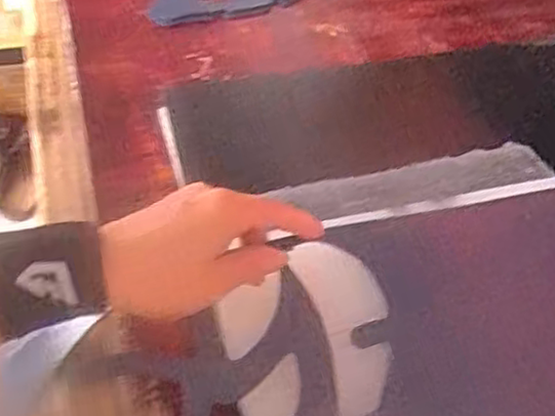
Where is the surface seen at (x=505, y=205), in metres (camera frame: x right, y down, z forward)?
(0.153, -0.002, 0.469)

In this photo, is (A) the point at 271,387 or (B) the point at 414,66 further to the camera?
(B) the point at 414,66

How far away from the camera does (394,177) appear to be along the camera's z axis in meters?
0.53

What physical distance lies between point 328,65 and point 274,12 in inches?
3.72

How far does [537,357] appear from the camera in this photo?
1.587 feet

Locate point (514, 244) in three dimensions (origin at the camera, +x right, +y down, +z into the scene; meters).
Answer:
(0.158, 0.024, 0.469)

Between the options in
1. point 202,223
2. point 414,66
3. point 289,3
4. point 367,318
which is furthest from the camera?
point 289,3

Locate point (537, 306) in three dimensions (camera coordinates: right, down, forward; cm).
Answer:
(17.5, 6.7, 47.7)

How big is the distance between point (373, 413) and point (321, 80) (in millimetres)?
317

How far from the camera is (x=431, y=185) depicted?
51.4cm

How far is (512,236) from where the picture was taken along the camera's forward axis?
18.44 inches

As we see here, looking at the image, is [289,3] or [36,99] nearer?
[36,99]

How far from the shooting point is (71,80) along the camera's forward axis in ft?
1.86

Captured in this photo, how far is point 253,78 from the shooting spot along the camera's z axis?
0.60 metres

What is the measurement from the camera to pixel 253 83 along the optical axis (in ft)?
1.96

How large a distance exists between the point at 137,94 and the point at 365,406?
34.0cm

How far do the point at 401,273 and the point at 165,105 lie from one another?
255 millimetres

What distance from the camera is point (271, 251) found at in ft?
1.30

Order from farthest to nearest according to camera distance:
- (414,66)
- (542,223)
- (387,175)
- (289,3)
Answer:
(289,3), (414,66), (387,175), (542,223)

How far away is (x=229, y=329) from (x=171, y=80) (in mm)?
294

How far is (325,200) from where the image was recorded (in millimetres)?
497

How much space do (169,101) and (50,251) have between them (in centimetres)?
27.2

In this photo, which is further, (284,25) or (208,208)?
(284,25)
